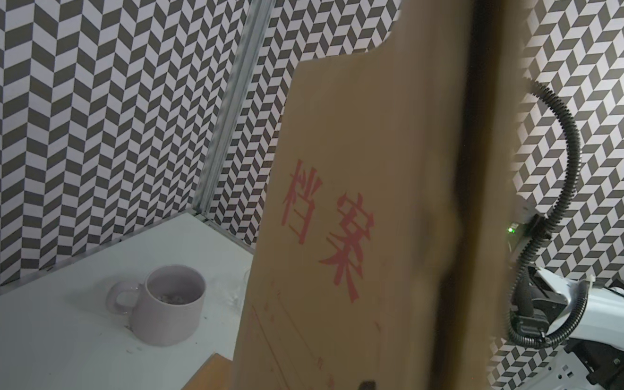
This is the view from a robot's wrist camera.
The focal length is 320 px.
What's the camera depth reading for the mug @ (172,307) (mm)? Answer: Its depth is about 529 millimeters.
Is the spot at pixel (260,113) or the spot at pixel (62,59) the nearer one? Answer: That's the spot at pixel (62,59).
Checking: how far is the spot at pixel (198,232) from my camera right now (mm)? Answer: 805 millimeters or so.
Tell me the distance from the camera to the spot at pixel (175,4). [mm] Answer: Around 559 millimeters.
